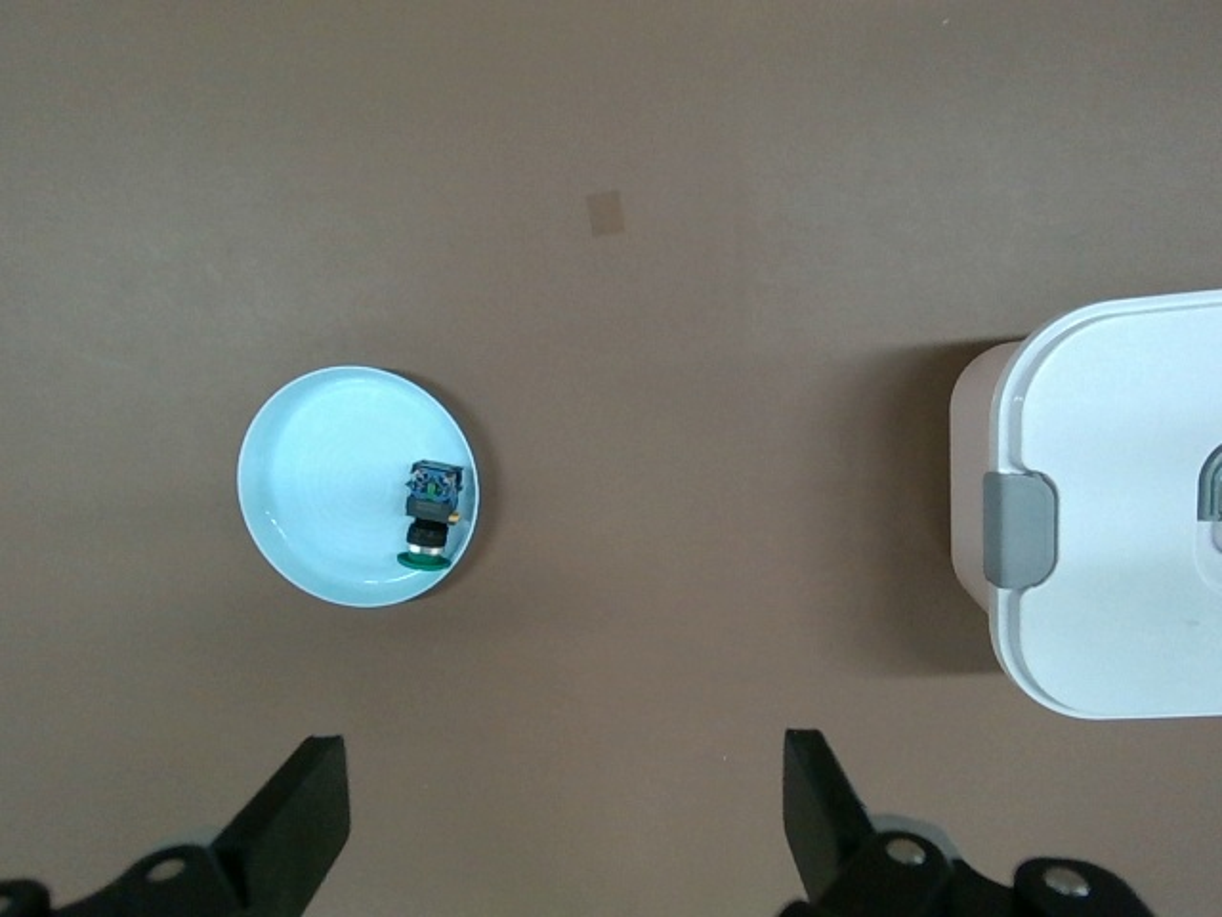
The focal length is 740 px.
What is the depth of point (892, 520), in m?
0.56
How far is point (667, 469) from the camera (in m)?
0.56
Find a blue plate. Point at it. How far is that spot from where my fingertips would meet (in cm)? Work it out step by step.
Where the fingertips would meet: pixel (570, 746), depth ≈ 16.4 cm
Blue plate: pixel (333, 444), depth ≈ 57.2 cm
Forward = object depth - fingertip depth = 57.2 - 16.4 = 40.8 cm
Right of the fingertips ≈ -21.0 cm
Down from the fingertips ≈ -8.0 cm
Total distance = √(forward² + right² + down²) = √(40.8² + (-21.0)² + (-8.0)²) = 46.6 cm
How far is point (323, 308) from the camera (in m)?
0.56
